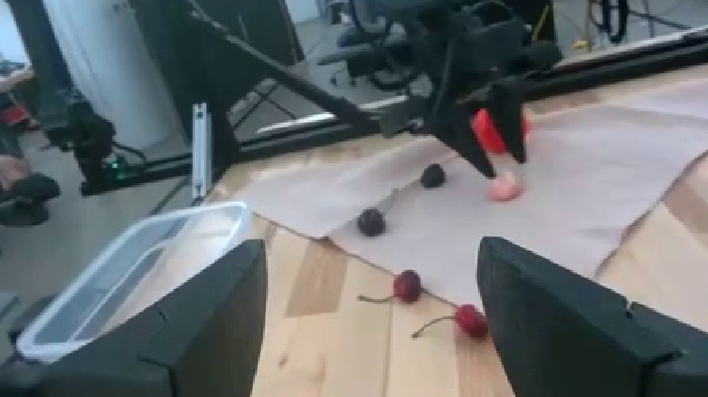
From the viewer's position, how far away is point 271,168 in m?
0.748

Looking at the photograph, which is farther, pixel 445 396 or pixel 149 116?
pixel 149 116

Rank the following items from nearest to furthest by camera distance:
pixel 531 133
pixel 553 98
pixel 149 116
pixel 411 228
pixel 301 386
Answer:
pixel 301 386, pixel 411 228, pixel 531 133, pixel 553 98, pixel 149 116

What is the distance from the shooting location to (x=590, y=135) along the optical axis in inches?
22.24

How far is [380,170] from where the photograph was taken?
0.622 metres

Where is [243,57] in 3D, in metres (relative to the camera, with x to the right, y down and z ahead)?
(-0.162, -0.206, 0.734)

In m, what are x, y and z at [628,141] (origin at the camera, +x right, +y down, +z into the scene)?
(0.277, -0.058, 0.533)

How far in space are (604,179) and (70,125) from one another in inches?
28.91

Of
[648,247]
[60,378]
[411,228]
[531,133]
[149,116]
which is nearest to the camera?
[60,378]

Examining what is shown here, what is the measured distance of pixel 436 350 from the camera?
346 mm

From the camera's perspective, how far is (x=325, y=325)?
39.7 centimetres

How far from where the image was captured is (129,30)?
13.086ft

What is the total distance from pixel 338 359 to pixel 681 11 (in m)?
4.537

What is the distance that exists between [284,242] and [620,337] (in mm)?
477

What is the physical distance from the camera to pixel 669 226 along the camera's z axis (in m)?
0.400

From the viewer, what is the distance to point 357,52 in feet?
3.660

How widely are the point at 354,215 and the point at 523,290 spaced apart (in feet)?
1.474

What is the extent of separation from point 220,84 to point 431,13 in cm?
42.3

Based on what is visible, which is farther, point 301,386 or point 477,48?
point 477,48

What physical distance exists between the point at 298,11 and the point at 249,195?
4.432 m

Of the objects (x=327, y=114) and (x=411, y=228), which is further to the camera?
(x=327, y=114)

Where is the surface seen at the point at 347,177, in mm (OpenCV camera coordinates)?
(-8, -26, 629)

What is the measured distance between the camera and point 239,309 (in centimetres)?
8.3
